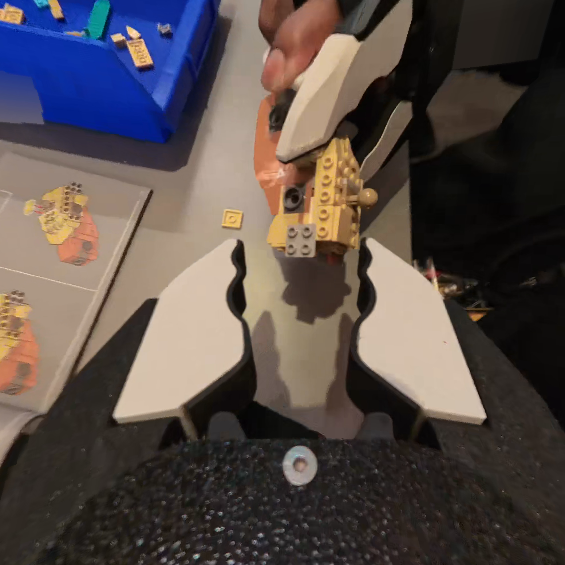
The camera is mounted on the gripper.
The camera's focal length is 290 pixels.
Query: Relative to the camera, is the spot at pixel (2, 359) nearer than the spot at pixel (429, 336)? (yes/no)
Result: No.
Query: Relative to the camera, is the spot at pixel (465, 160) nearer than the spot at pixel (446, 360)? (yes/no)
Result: No.
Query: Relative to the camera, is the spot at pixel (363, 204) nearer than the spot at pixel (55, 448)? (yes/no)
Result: No.
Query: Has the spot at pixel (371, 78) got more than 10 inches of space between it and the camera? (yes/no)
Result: No.
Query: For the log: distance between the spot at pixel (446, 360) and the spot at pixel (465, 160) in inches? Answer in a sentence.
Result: The direct distance between the spot at pixel (446, 360) and the spot at pixel (465, 160) works out to 11 inches.
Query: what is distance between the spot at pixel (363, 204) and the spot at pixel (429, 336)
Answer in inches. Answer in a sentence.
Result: Measured point to point, the spot at pixel (363, 204) and the spot at pixel (429, 336) are 3 inches apart.
